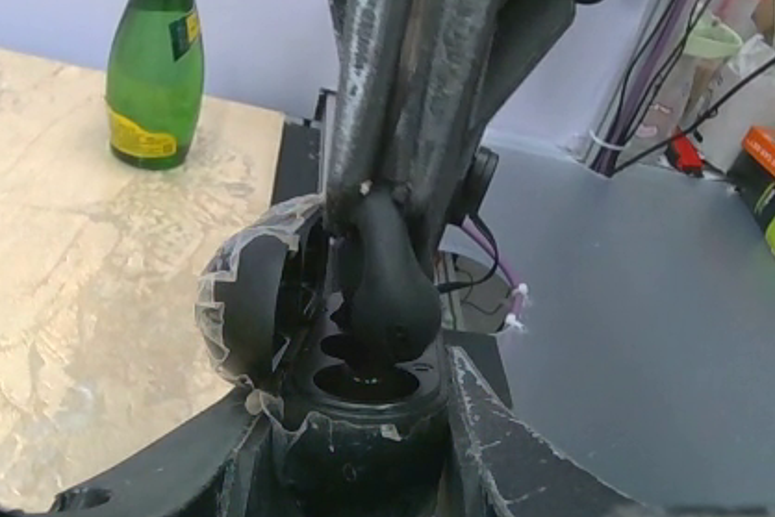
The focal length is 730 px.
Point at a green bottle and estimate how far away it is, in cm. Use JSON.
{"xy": [154, 63], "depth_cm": 50.3}
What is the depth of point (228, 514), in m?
0.072
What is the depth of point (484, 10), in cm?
9.7
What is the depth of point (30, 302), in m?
0.410
